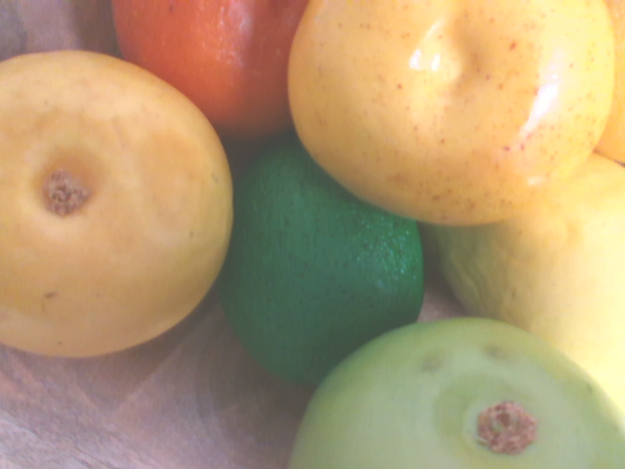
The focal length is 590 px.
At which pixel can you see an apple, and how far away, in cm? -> [460, 401], 12.3 centimeters
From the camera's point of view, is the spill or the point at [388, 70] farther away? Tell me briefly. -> I can't see the spill here.
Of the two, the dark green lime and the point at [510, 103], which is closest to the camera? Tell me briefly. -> the point at [510, 103]
